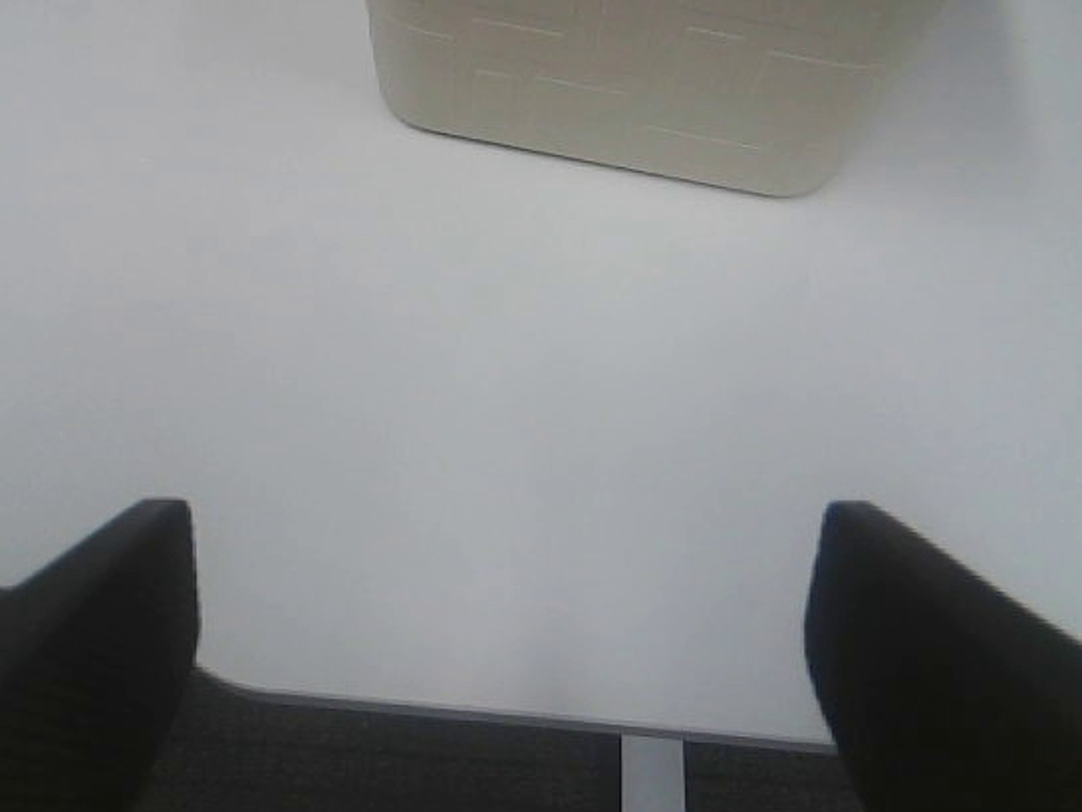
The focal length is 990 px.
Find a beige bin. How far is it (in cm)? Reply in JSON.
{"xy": [664, 10], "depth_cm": 30.9}
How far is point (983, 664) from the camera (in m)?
0.084
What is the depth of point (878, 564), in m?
0.102
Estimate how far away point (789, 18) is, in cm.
30.2
